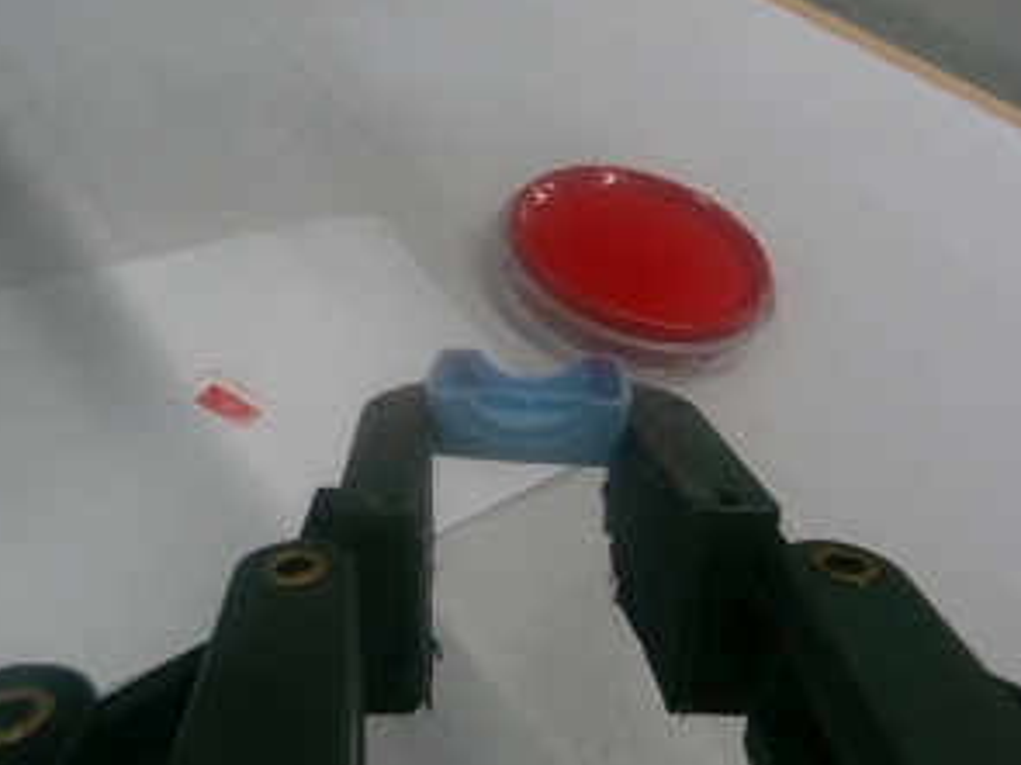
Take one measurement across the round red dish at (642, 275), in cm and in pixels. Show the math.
True span ≈ 7.3 cm
Edges: (507, 228), (769, 306)
Span in pixels = sqrt((769 - 507)^2 + (306 - 228)^2) = 273 px
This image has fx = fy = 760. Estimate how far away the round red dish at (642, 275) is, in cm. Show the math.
Distance = focal length * true span / span in pixels = 760 * 7.3 / 273 = 20.3 cm
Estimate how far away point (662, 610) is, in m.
0.079
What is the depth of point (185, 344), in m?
0.178
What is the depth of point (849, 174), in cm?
29.2
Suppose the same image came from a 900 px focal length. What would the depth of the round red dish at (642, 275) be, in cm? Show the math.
Distance = focal length * true span / span in pixels = 900 * 7.3 / 273 = 24.1 cm
